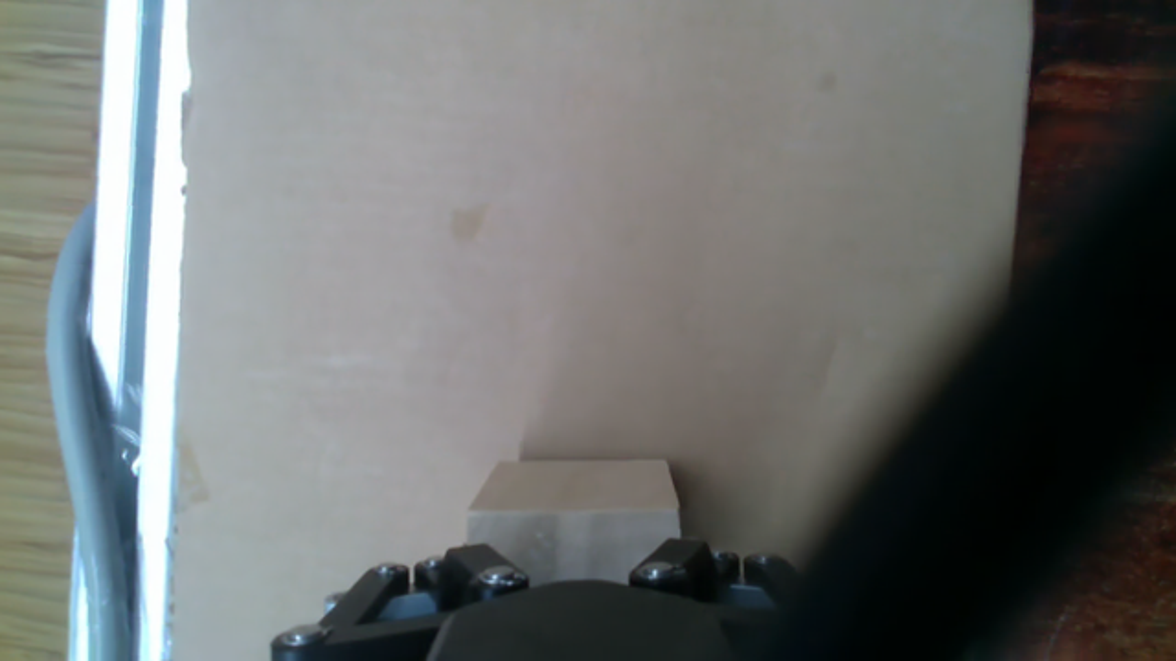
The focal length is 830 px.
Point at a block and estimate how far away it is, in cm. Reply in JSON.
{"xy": [574, 516], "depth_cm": 19.4}
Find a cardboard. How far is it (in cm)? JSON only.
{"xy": [598, 230], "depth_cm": 29.0}
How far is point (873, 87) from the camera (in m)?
0.28
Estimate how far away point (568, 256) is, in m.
0.29
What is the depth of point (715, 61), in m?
0.28
